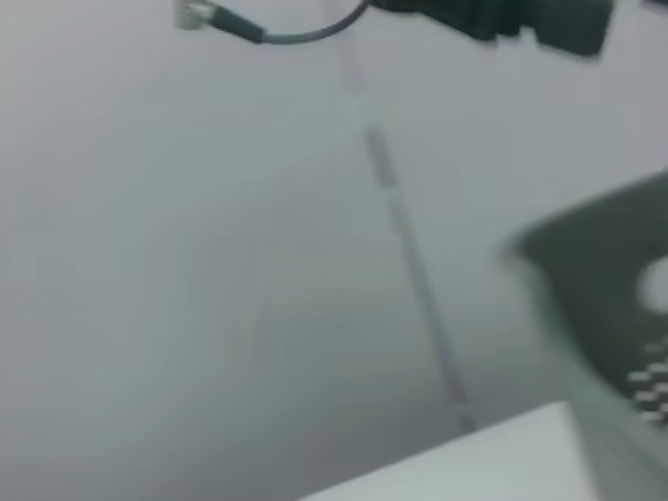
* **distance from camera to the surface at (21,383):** 892 mm
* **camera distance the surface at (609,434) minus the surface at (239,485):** -473 mm
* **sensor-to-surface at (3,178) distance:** 850 mm
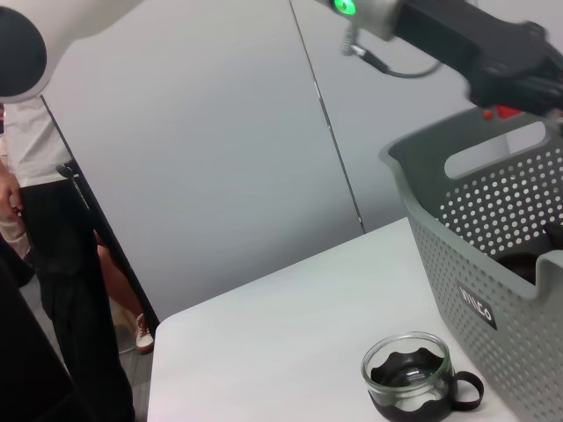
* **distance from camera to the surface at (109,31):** 778 mm
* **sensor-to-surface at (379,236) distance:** 782 mm
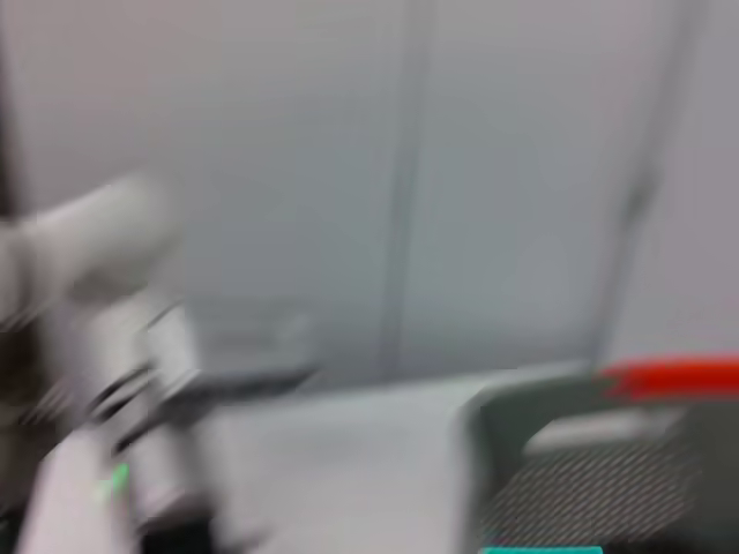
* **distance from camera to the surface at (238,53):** 654 mm
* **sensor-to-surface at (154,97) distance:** 673 mm
